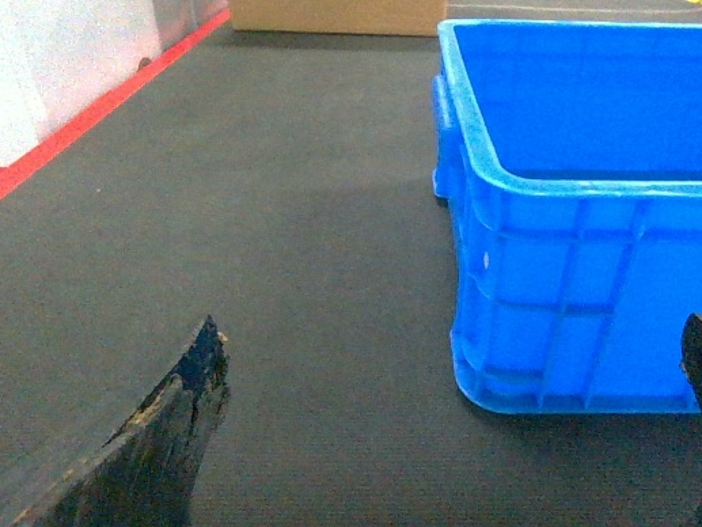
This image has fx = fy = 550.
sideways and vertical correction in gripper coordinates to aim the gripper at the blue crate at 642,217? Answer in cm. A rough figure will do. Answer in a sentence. In gripper coordinates, pointing the fingers straight at the blue crate at 642,217 calls for a shift of 10 cm right and 6 cm down.
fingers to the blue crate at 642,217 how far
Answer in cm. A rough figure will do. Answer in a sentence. The fingertips are 19 cm from the blue crate at 642,217.
